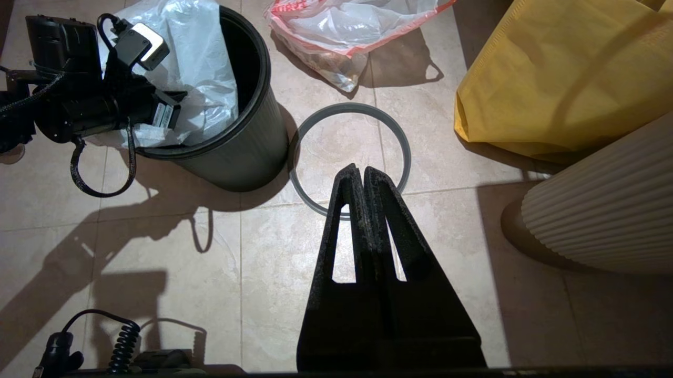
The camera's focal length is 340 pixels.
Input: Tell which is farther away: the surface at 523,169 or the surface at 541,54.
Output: the surface at 523,169
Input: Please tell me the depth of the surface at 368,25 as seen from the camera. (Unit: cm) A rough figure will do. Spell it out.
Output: sixty-five centimetres
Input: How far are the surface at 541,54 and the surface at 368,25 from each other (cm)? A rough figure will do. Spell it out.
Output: thirty-one centimetres
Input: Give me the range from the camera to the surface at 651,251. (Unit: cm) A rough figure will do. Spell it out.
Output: thirty-nine centimetres
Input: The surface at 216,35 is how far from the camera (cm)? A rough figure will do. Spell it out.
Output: forty-seven centimetres
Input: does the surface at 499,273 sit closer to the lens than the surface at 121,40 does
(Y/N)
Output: N
